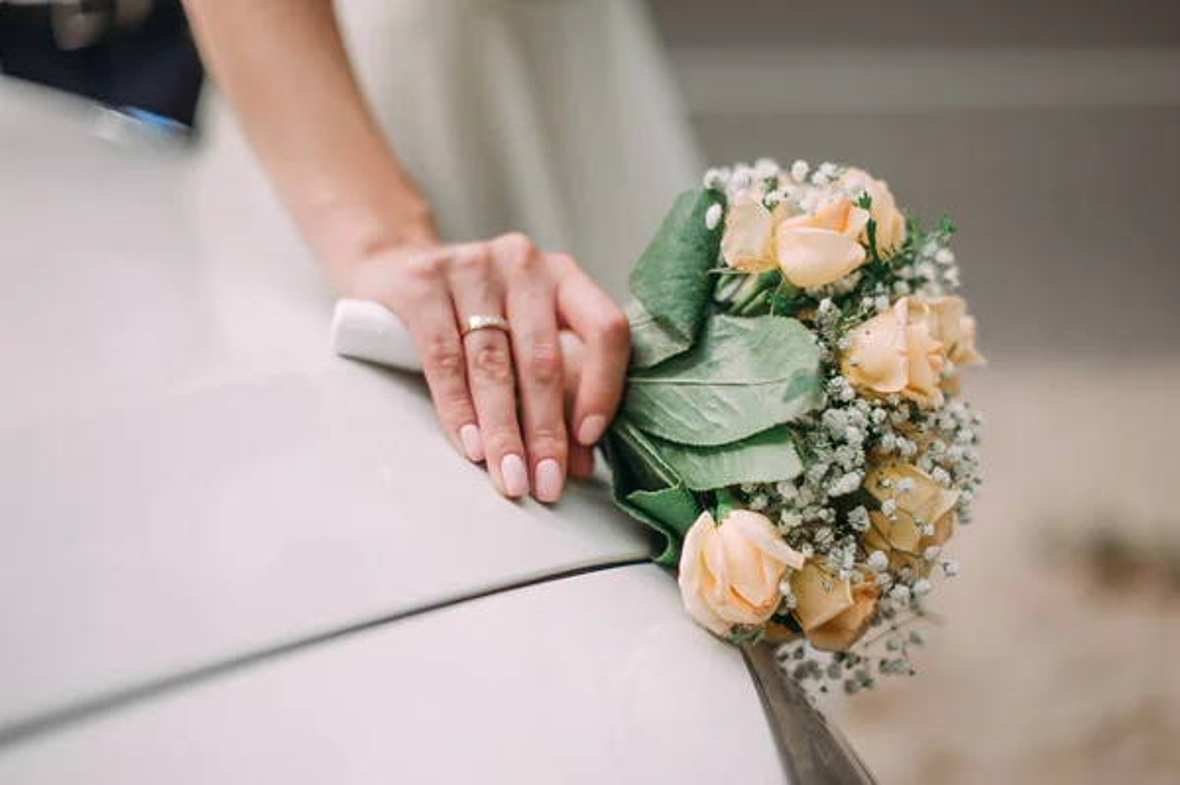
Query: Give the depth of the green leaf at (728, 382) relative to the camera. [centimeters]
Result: 59.1 centimeters.
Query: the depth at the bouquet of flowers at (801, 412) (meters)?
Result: 0.556 meters.
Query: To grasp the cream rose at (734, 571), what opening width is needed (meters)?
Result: 0.047 meters.
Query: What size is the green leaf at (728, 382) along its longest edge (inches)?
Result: 3.2 inches.
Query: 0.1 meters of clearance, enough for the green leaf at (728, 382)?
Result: Yes.
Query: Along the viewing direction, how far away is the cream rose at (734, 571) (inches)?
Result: 21.8 inches.
